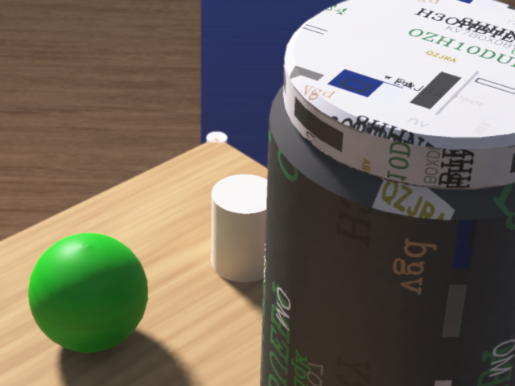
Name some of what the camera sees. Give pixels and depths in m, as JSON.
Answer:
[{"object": "ball", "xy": [88, 292], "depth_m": 0.398}]

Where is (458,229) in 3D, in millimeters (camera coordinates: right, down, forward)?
(48, 9, 300)

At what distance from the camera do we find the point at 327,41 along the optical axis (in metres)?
0.327

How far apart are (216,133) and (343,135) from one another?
0.785 feet

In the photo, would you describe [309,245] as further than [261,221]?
No

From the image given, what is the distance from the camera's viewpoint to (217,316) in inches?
17.31

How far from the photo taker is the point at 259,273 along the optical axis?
0.454m

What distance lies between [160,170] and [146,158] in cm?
260.2

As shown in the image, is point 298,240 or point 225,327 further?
point 225,327

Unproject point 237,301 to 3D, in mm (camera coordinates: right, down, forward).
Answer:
(-7, 39, 446)

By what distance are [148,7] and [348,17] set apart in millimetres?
3478

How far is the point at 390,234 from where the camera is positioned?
0.303m

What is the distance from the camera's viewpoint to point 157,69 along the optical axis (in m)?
3.461

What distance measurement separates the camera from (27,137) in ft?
10.385

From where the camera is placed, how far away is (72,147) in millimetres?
3135

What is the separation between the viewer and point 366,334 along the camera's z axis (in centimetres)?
32.4

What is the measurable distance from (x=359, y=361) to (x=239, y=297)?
0.123 meters
